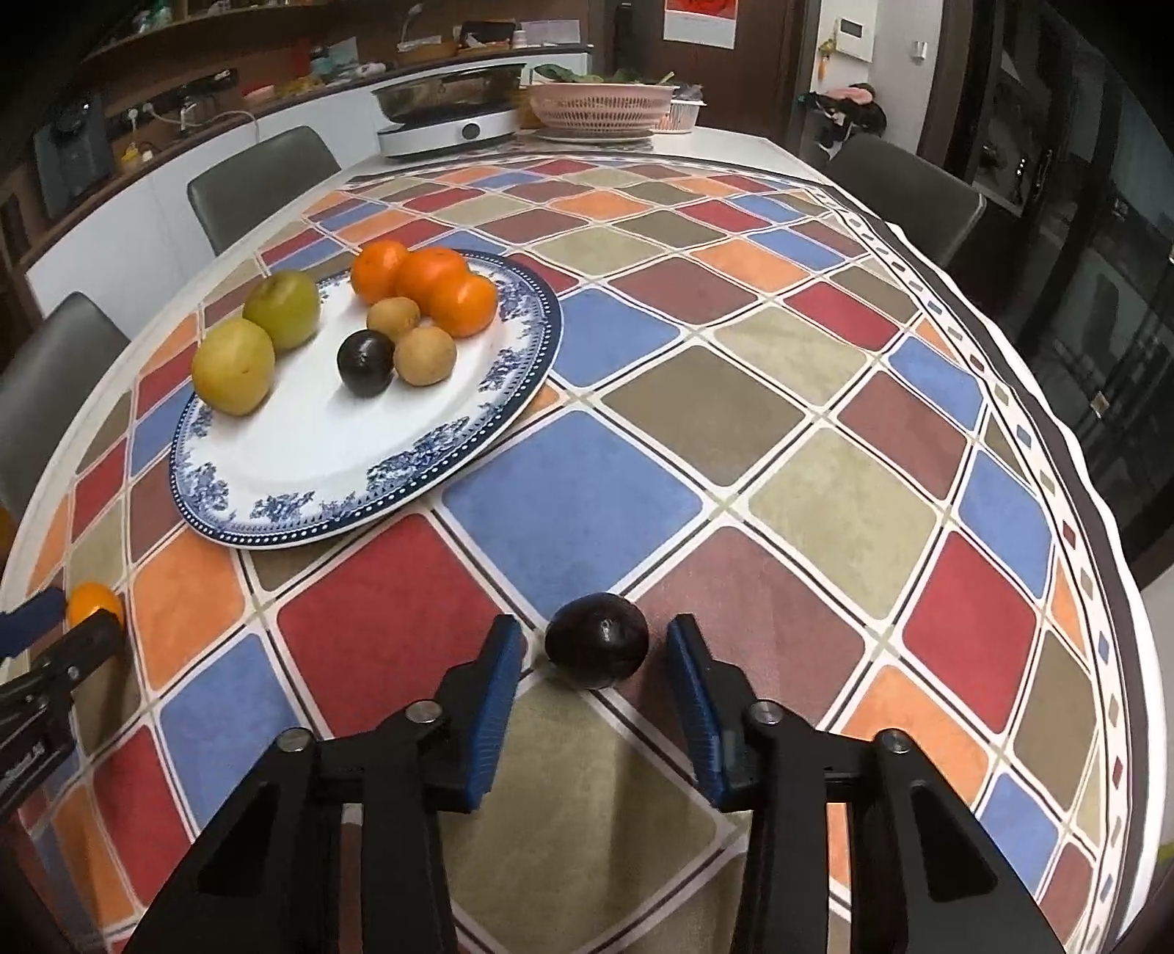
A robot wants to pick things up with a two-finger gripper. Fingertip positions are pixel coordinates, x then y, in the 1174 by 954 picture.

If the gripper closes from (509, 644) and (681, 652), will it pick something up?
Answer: Yes

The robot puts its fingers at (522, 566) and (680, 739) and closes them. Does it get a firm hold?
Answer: Yes

